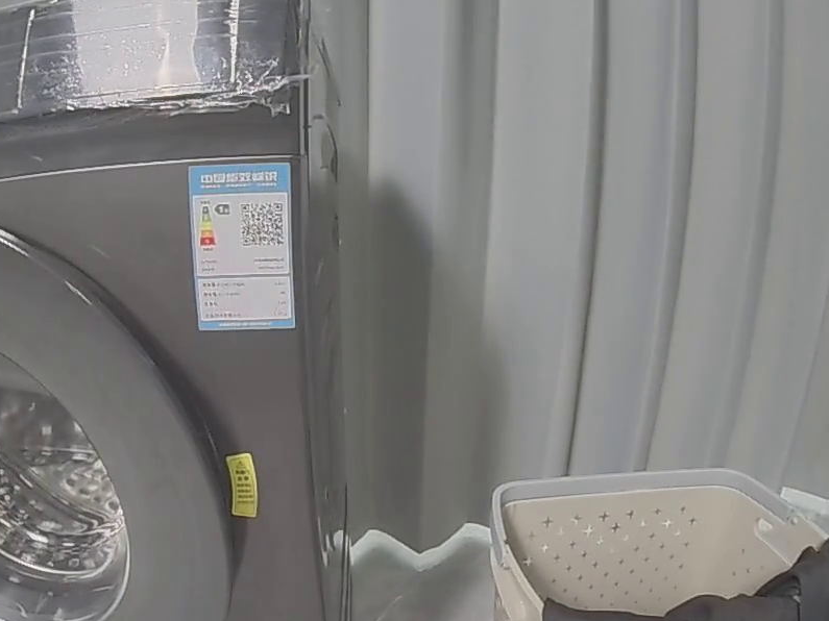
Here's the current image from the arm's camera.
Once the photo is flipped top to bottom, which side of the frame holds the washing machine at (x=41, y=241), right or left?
Left.
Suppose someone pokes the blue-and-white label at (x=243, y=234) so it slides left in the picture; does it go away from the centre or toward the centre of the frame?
Away from the centre.
